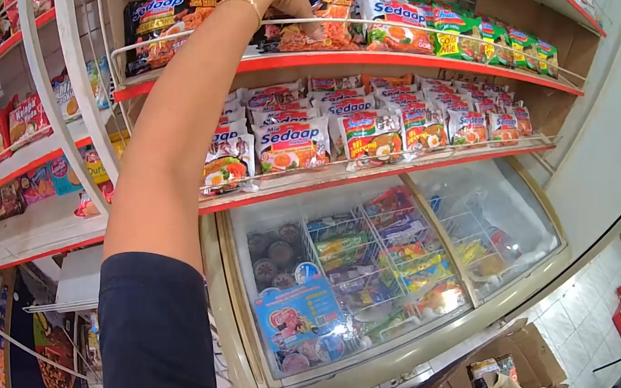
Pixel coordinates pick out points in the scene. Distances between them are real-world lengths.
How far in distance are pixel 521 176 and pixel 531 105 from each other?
0.286 m

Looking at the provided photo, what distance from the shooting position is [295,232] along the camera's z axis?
0.967 meters

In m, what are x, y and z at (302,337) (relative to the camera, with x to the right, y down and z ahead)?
(-0.021, 0.295, 0.530)

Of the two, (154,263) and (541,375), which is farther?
(541,375)

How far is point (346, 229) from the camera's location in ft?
3.240

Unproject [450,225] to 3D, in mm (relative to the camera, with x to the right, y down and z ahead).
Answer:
(567, 123, 1041)

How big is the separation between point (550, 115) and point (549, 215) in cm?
38.5

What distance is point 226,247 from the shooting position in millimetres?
611

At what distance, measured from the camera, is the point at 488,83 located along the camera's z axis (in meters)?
0.809

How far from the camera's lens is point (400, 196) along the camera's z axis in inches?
39.39

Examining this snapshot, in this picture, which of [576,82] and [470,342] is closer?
[576,82]

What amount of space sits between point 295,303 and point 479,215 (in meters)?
0.818

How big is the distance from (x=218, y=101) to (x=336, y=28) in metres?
0.217

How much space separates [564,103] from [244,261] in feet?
3.889

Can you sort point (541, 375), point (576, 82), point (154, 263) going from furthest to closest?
point (576, 82) → point (541, 375) → point (154, 263)

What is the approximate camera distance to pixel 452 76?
0.774 meters

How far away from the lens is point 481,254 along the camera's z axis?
87.0 cm

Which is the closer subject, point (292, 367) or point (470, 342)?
point (292, 367)

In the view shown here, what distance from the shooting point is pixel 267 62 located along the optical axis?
23.77 inches

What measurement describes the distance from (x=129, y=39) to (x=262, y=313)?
554 mm

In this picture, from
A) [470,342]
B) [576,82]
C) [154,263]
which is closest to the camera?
[154,263]

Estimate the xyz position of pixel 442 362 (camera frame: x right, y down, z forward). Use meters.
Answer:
(0.668, 0.877, 1.158)

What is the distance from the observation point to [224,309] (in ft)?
1.719
